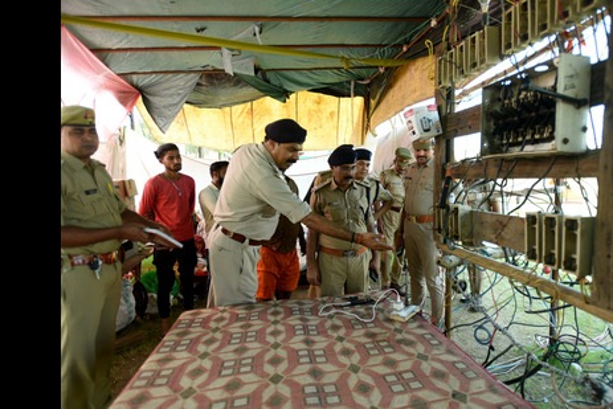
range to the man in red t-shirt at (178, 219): 10 feet
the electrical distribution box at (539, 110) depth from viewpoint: 5 feet
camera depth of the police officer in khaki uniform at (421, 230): 11 feet
